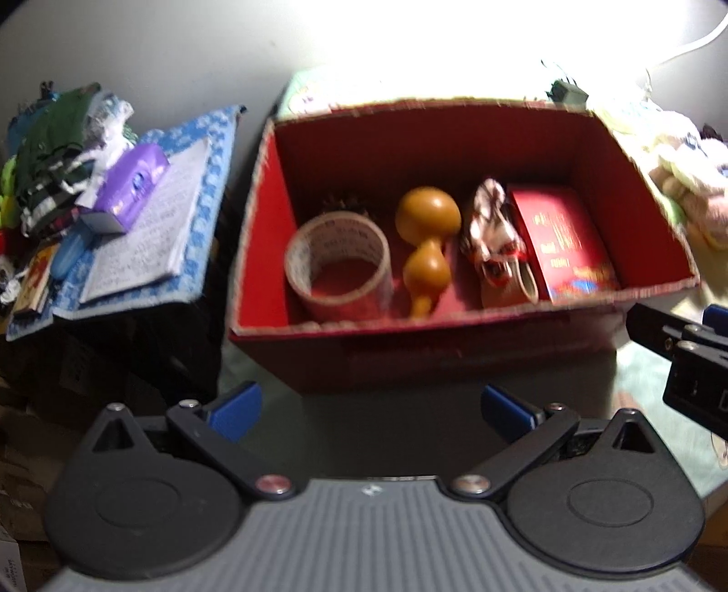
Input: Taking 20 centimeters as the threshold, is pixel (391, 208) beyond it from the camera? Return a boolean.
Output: True
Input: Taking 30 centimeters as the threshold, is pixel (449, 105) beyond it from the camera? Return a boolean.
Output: False
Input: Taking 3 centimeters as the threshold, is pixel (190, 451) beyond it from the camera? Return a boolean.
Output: True
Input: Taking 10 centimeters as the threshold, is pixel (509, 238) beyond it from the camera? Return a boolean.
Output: True
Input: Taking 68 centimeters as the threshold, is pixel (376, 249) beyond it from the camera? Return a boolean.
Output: False
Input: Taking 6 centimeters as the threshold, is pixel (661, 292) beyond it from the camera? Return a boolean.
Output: True
